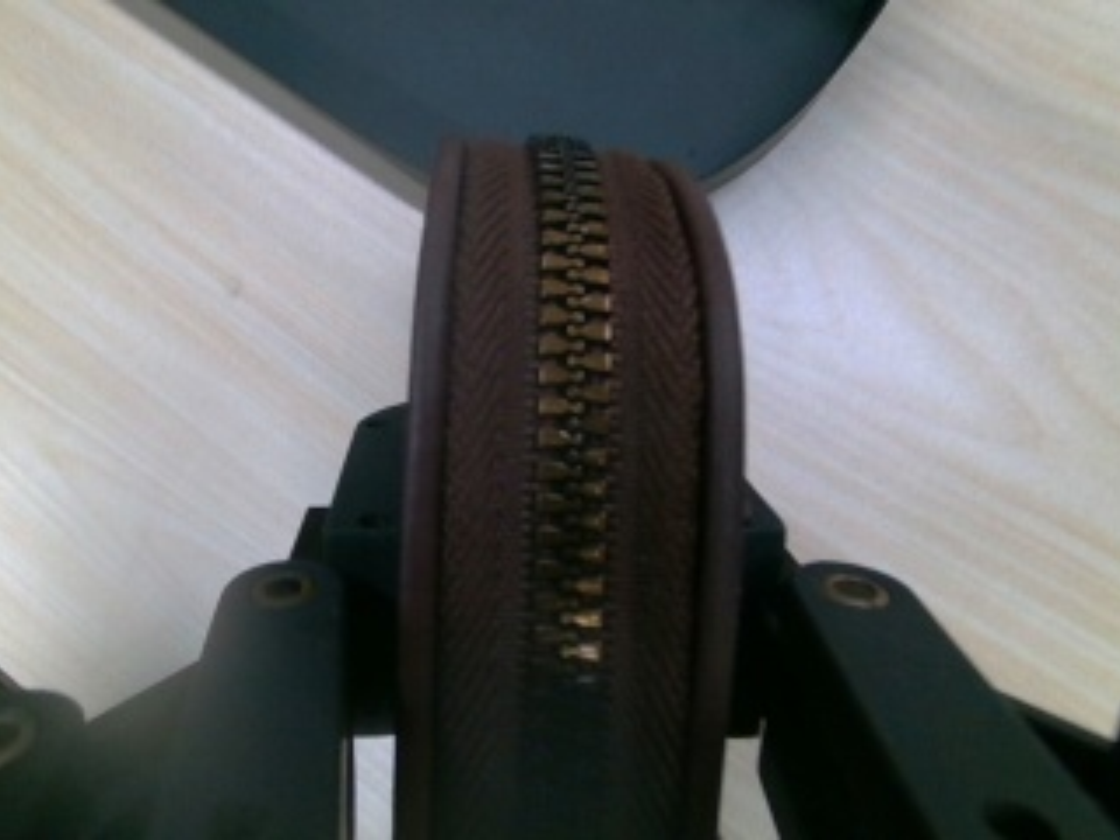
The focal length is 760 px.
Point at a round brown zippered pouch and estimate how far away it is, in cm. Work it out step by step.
Pixel: (575, 393)
Opposite edges: (406, 486), (739, 493)
Size in pixels = sqrt((739 - 406)^2 + (493 - 486)^2) = 333 px
Real size ≈ 2.9 cm
Distance from the camera = focal length * real size / size in pixels = 760 * 2.9 / 333 = 6.6 cm
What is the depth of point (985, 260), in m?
0.19
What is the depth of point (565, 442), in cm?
6.6
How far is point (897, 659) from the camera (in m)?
0.06
